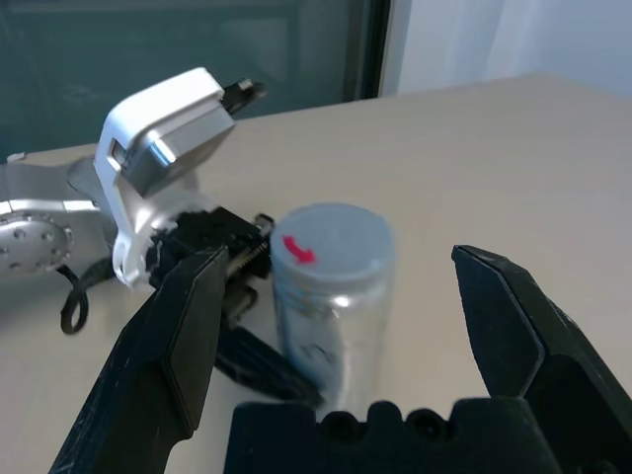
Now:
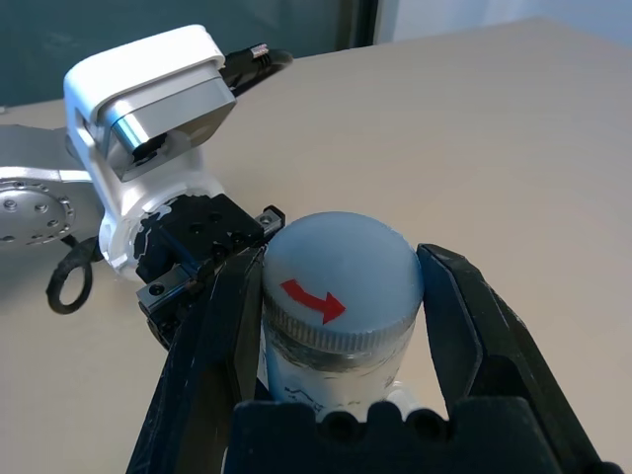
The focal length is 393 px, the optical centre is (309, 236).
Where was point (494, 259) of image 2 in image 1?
hidden
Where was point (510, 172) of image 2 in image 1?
[511, 211]
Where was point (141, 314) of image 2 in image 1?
hidden
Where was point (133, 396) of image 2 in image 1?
hidden
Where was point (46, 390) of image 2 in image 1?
[46, 415]
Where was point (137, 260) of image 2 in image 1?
[149, 272]
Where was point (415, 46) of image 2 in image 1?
[416, 98]
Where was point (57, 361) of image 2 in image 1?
[60, 386]
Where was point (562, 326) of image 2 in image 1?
hidden
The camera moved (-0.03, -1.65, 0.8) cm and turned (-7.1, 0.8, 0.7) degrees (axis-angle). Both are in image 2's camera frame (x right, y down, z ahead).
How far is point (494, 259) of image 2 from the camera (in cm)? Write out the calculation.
In image 1: hidden, so can't triangulate
Depth by eye ≈ 40.3 cm
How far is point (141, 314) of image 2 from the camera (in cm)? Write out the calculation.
In image 1: hidden, so can't triangulate
Depth by eye ≈ 33.4 cm
